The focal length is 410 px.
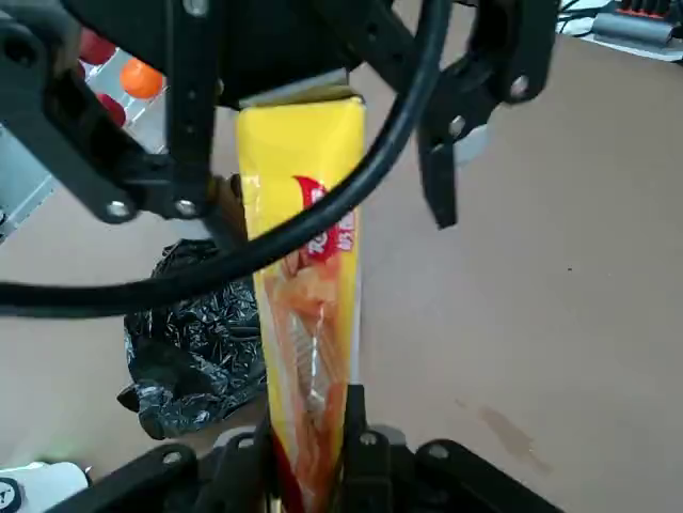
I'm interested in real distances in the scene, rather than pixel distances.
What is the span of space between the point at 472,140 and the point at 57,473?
0.700 meters

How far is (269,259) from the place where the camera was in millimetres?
89

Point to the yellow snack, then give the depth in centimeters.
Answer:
(275, 160), 9.9 centimeters

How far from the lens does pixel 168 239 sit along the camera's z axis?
73.7 centimetres

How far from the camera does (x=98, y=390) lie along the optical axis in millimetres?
653

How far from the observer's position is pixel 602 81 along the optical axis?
0.544 meters

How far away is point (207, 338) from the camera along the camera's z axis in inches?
24.03

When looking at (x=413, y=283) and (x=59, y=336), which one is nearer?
(x=413, y=283)

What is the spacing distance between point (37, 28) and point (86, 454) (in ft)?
2.288

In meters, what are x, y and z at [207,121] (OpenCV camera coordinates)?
(-0.035, -0.035, 0.105)

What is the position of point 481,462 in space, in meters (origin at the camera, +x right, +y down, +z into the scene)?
(0.033, 0.049, 0.098)

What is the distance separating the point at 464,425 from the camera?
1.451ft

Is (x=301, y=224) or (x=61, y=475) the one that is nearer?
(x=301, y=224)

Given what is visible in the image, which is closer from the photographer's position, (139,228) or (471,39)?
(471,39)

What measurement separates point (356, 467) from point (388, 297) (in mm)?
441

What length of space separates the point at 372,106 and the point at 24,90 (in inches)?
24.70

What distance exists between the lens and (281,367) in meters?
0.103

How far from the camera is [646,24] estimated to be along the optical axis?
1.739 ft
